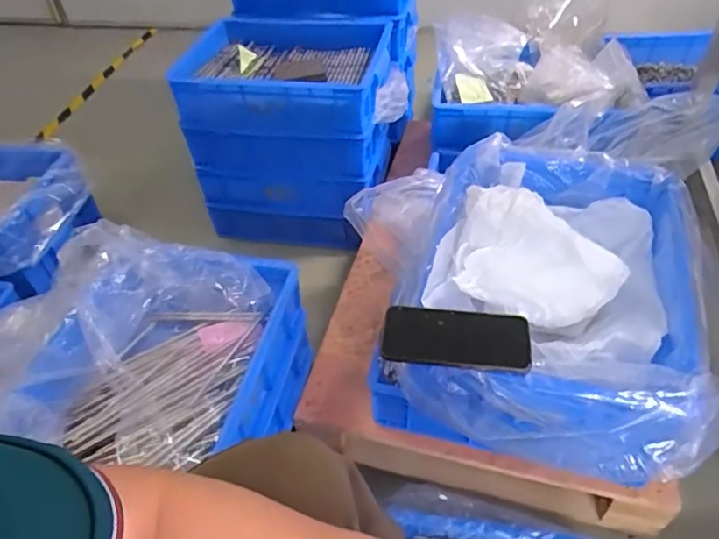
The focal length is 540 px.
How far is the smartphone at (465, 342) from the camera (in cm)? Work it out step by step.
Edges: (382, 332), (530, 345)
True size parallel to the image plane ≈ 16.7 cm
Size in pixels = √((530 - 382)² + (345 - 332)²) = 149 px
Depth = focal length · true size / size in pixels = 540 · 16.7 / 149 = 60.5 cm
